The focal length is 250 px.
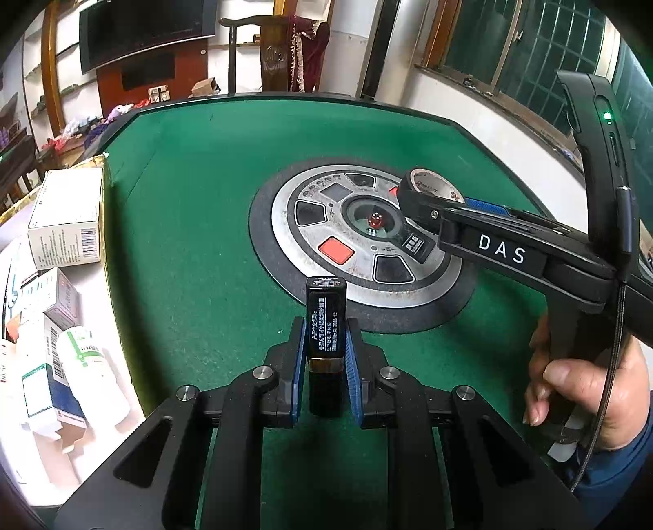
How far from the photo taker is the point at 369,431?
4.94 inches

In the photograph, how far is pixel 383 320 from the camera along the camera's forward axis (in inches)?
6.87

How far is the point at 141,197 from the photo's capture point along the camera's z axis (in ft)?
0.713

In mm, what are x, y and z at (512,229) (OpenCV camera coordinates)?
(74, -15, 78)

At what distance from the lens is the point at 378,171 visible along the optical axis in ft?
0.994

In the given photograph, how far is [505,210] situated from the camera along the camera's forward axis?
15.1 cm

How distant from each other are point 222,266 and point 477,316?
21.7 centimetres

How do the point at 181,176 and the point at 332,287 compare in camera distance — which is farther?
the point at 181,176

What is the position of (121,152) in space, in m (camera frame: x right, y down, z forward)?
(-0.326, -0.185, 0.276)

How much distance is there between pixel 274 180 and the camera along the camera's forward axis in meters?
0.257

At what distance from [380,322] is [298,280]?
0.067 m

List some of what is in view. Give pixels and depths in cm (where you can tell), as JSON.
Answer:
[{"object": "windows", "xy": [527, 61]}, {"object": "green worktop", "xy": [196, 196], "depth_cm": 22.7}]

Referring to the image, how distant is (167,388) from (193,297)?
68mm

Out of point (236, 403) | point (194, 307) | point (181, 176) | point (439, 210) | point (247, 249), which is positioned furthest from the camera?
point (181, 176)

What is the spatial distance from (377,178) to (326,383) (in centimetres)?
25.0

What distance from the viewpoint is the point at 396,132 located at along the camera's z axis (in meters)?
0.417

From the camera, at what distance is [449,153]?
0.406 m

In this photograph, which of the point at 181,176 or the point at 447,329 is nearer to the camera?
the point at 447,329
